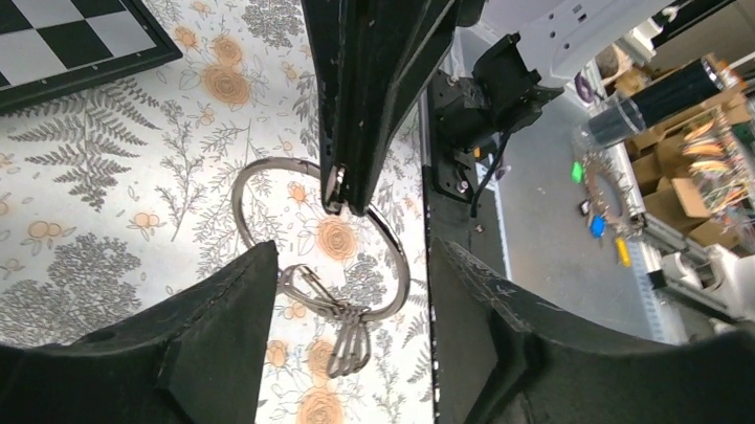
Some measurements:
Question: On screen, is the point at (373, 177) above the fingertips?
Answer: Yes.

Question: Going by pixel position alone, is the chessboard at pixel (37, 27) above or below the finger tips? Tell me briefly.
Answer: The chessboard at pixel (37, 27) appears above the finger tips in the frame.

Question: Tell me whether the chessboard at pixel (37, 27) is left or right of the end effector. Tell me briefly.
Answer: Should be left.

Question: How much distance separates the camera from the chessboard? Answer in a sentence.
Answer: The chessboard sits about 30.7 cm away.

